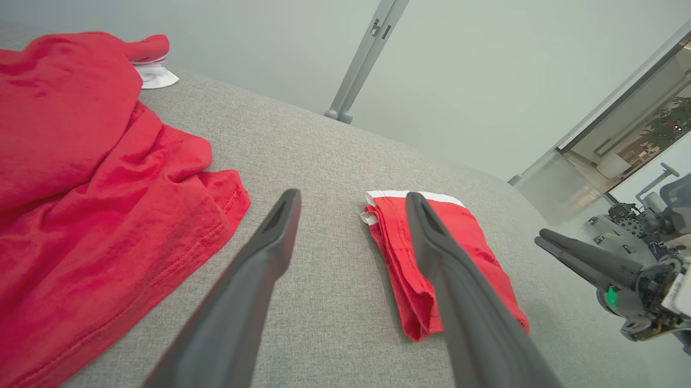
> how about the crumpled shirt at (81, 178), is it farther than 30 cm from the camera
no
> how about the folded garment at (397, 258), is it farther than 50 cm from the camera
no
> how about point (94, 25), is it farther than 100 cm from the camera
no
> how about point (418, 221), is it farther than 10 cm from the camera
no
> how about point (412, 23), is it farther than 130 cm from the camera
no
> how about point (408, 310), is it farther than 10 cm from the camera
yes
